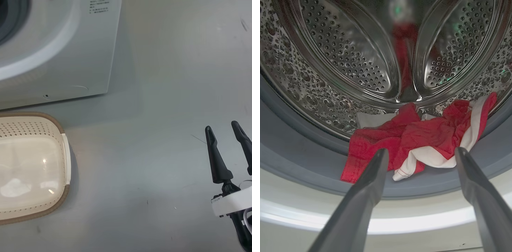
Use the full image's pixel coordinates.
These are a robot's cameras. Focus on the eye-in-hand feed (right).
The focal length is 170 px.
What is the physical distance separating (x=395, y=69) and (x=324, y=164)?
0.335m

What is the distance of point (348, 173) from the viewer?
0.651 ft

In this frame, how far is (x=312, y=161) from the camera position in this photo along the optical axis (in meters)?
0.189

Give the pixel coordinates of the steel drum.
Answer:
(352, 63)

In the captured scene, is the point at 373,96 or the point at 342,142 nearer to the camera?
the point at 342,142

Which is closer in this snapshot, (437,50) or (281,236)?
(281,236)

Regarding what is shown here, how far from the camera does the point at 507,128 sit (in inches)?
6.83

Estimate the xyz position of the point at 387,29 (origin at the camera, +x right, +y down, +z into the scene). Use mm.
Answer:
(4, -214, 392)

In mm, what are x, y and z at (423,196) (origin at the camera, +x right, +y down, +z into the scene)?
(49, 95, 218)

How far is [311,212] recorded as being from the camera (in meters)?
0.217

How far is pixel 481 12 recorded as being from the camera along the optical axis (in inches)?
14.13

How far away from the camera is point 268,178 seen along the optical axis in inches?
7.27

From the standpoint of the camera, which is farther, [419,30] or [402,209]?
[419,30]

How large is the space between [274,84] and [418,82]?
0.358 metres

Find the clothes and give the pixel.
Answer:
(433, 134)

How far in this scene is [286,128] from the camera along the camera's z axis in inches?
7.22

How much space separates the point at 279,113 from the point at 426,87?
38.1cm

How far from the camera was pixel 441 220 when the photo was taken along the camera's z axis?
0.752 feet

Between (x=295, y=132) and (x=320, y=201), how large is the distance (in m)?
0.085
